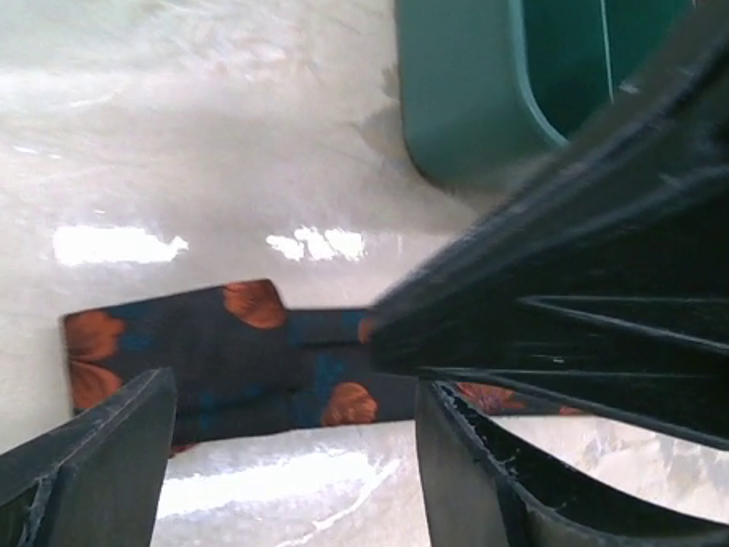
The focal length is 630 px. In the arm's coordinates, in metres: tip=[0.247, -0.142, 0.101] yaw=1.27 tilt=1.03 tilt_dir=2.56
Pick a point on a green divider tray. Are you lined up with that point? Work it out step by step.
Green divider tray: at (534, 0)
Where the gripper would land if lowered vertically: (237, 382)
Gap right in the image ~ 0.136 m
Gap up in the image ~ 0.165 m
Image right, in the arm's axes = (cos(yaw), sin(yaw)) = (cos(1.27), sin(1.27)) = (0.296, 0.955)
Image up, in the arm's axes = (-sin(yaw), cos(yaw)) = (-0.955, 0.296)
Move = gap right * image right + gap up * image up = 0.136 * (0.296, 0.955) + 0.165 * (-0.955, 0.296) = (-0.117, 0.179) m
Goal = tip + move = (0.247, -0.142) + (-0.117, 0.179) = (0.130, 0.037) m
Distance to move = sqrt((-0.117)**2 + 0.179**2) = 0.214 m
Lined up (within 0.02 m)? 0.214 >= 0.02, so no
